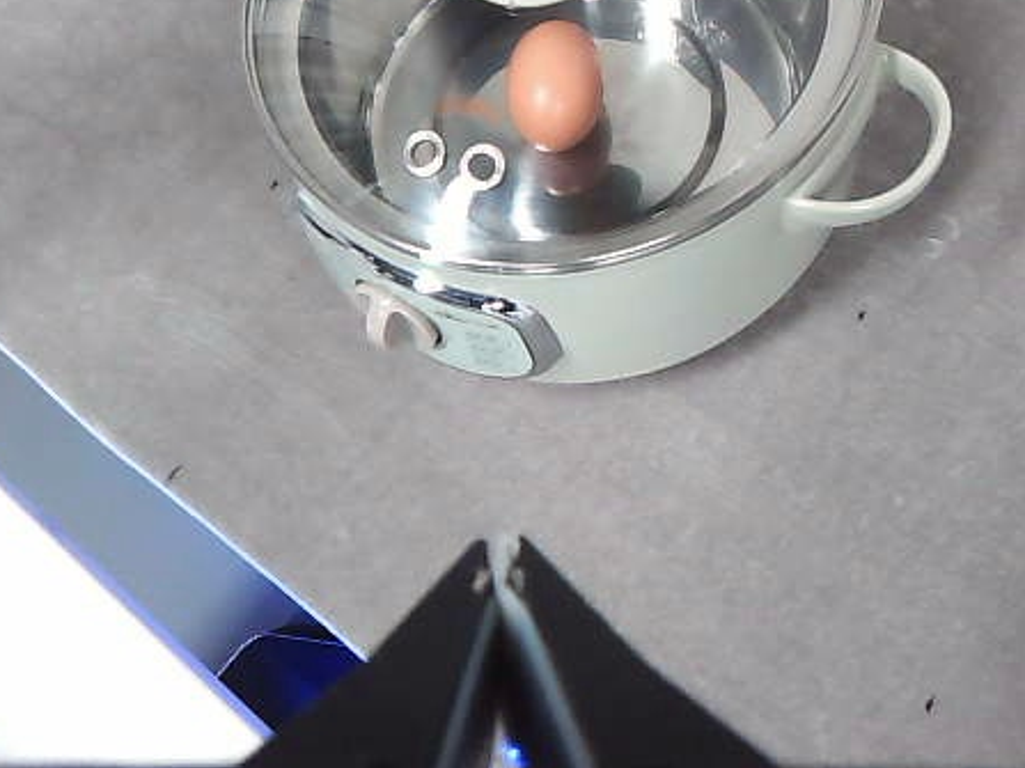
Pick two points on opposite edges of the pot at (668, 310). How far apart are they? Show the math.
Physical span ≈ 25.4 cm
Opposite edges: (255, 102), (950, 102)
Span in the image = 950 - 255 = 695 px
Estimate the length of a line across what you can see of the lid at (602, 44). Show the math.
Physical span ≈ 23.6 cm
Opposite edges: (246, 44), (870, 44)
Span in the image = 870 - 246 = 624 px
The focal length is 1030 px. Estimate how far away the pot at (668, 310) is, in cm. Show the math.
Depth = focal length * physical span / span in the image = 1030 * 25.4 / 695 = 37.6 cm
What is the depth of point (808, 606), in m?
0.429
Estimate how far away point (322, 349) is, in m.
0.508
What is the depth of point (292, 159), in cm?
39.0
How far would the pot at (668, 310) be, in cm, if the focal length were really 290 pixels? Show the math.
Depth = focal length * physical span / span in the image = 290 * 25.4 / 695 = 10.6 cm
